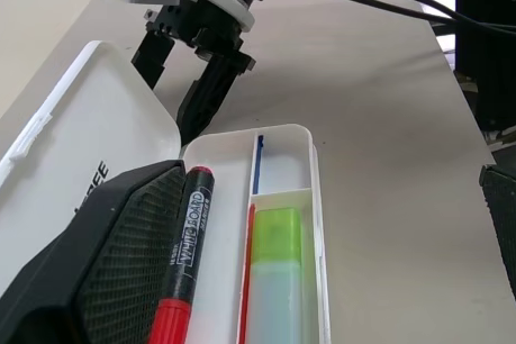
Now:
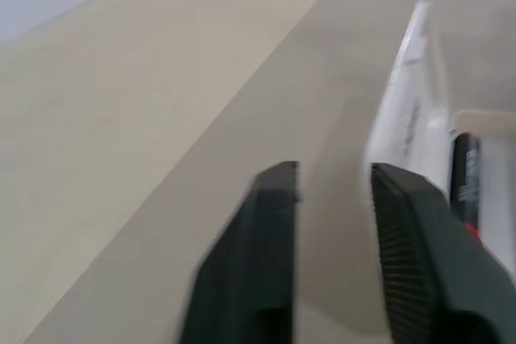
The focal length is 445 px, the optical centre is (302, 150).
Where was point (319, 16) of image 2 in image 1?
[81, 32]
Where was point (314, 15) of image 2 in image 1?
[75, 31]
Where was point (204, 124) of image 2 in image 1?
out of view
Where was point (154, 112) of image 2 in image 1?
out of view
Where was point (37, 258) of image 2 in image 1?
out of view
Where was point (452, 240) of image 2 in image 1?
on the gripper
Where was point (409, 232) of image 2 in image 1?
on the gripper
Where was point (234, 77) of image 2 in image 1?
out of view
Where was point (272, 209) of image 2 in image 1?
on the gripper
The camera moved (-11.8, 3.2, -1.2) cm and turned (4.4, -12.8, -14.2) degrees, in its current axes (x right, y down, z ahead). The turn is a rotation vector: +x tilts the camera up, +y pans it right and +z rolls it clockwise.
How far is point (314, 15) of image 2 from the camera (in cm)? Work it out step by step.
In image 1: (75, 31)
Lens distortion: small
Corrected for the turn = (75, 31) rotated by (-4.4, 12.8, 14.2) degrees = (219, 39)
Shift in x = 219 - 314 = -95 px
Pixels from centre = 219 - 302 = -83 px
Depth = (focal length × move right - pixels from centre × move ahead) / shift = (445 × (-11.8) - (-83) × (-1.2)) / (-95) = (-5251 - 99.6) / (-95) = -5350.6 / (-95) = 56.3 cm
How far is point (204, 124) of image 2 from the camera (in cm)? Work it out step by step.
In image 1: out of view, so can't triangulate
Depth ≈ 37.2 cm
